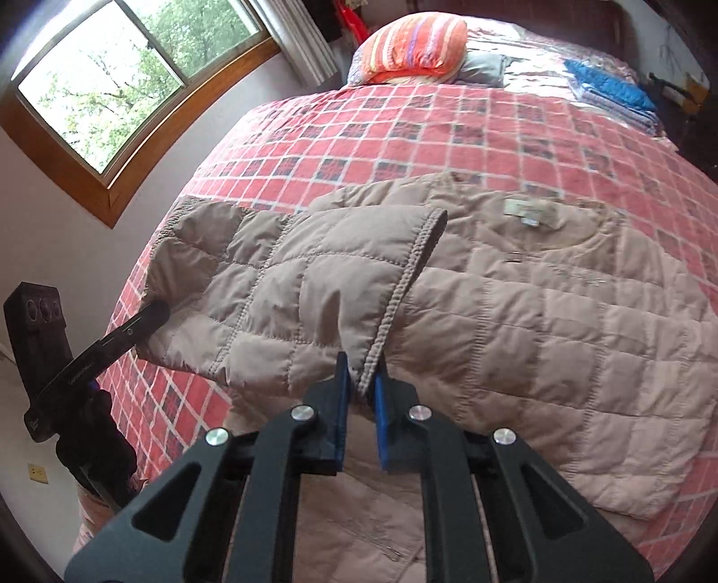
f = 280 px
Prompt: the beige quilted jacket at pixel column 560, row 323 vs the red plaid cover at pixel column 404, row 130, which is further away
Response: The red plaid cover is further away.

Prompt: Tell me the distance from the viewpoint to pixel column 474, row 364.
Response: Around 7.4 in.

Prompt: Could you estimate how far pixel column 333, row 299 is from the camera?
Response: About 5.1 in from the camera.

